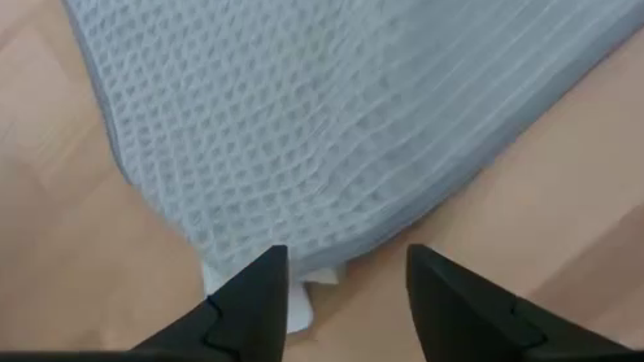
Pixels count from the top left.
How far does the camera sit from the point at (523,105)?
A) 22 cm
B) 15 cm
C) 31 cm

B) 15 cm

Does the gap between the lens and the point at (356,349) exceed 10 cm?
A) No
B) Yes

B) Yes

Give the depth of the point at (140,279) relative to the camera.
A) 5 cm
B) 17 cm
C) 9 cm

B) 17 cm

